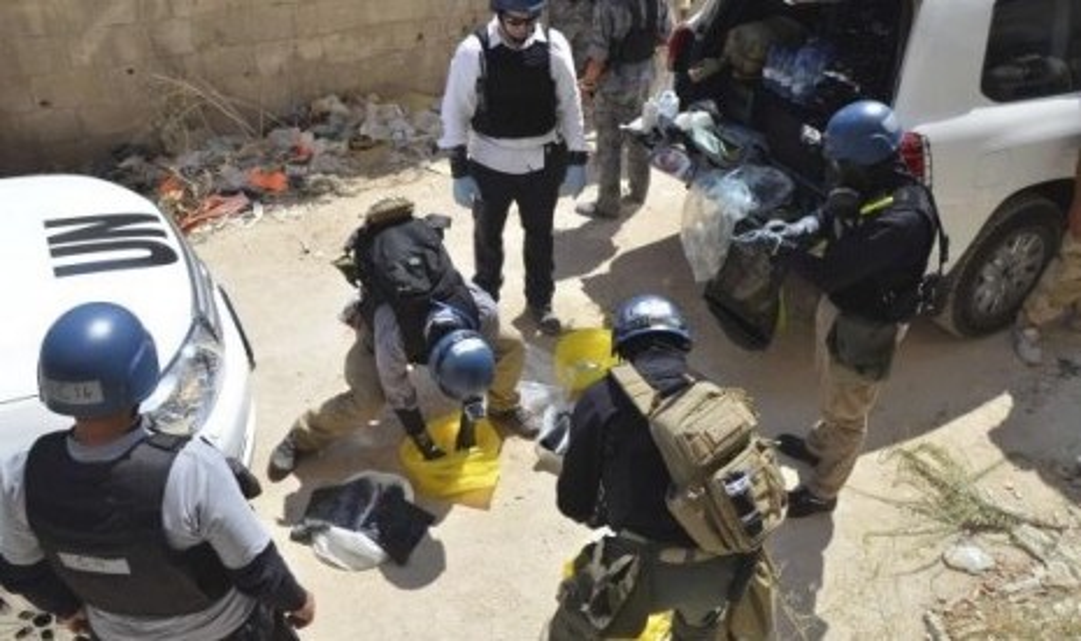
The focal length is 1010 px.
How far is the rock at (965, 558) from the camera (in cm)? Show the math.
Edges: (942, 552), (994, 565)
Actual span: about 22.1 cm
Span in the image = sqrt((994 - 942)^2 + (565 - 552)^2) = 54 px
Depth = focal length * actual span / span in the image = 1010 * 22.1 / 54 = 413.4 cm
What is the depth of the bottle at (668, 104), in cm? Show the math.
Edges: (666, 89), (669, 122)
Actual span: about 17.7 cm
Span in the image = sqrt((669 - 666)^2 + (122 - 89)^2) = 33 px
Depth = focal length * actual span / span in the image = 1010 * 17.7 / 33 = 541.7 cm
